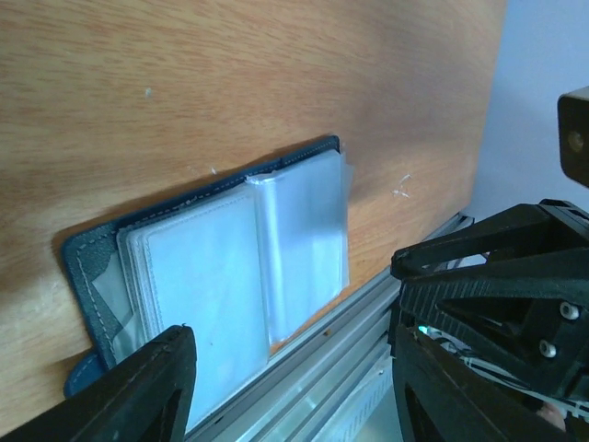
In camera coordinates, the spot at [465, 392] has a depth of 2.4 in.
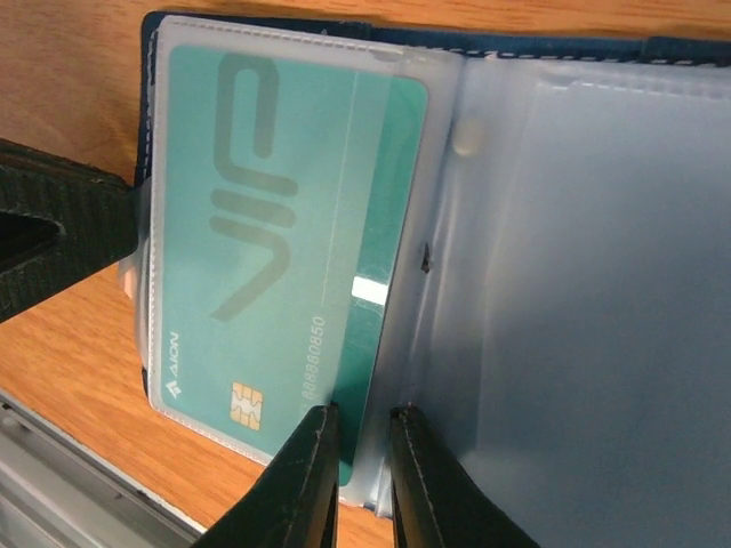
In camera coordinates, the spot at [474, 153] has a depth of 3.0 in.
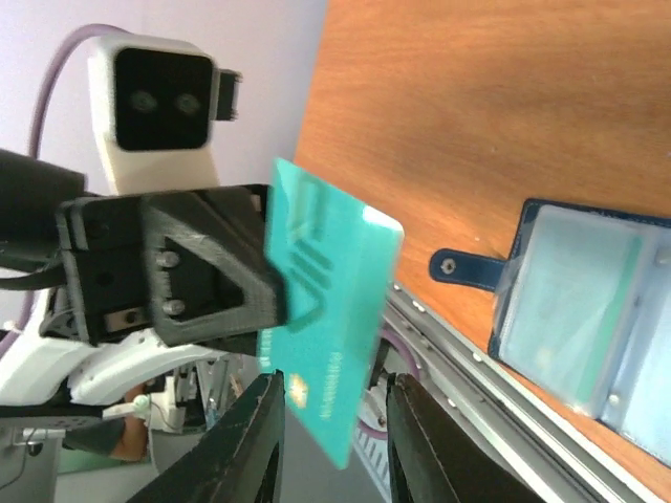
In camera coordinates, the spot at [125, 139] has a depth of 6.6 in.
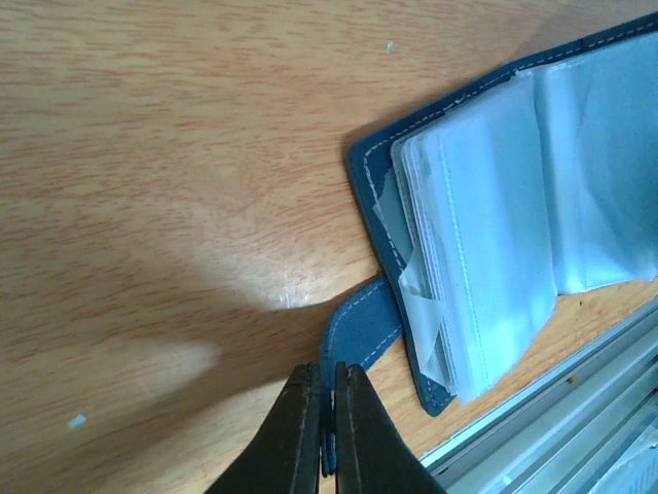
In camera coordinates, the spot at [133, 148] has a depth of 3.1 in.
